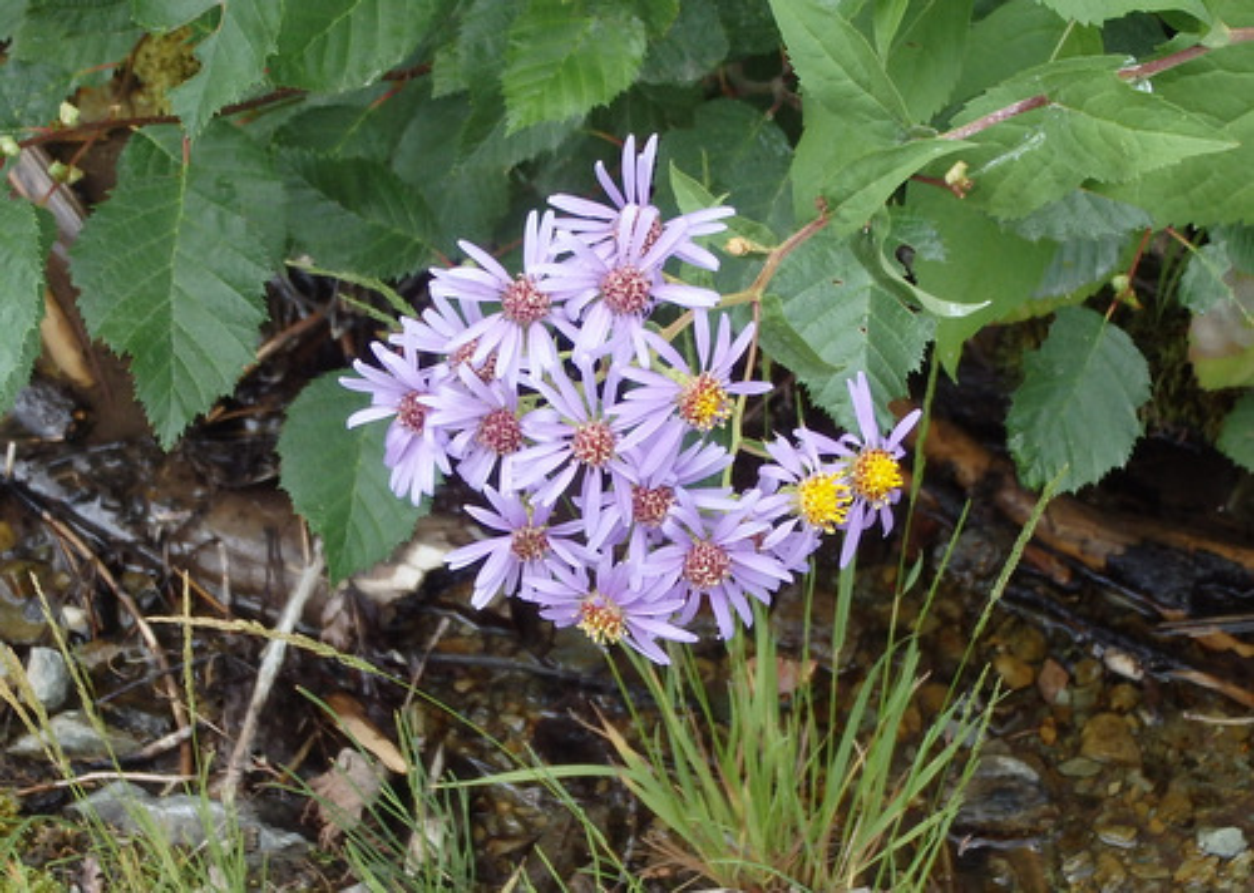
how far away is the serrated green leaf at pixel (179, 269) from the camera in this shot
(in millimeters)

455

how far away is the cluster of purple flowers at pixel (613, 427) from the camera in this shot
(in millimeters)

378

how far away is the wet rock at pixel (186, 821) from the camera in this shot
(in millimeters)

526

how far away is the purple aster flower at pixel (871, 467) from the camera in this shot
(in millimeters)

403

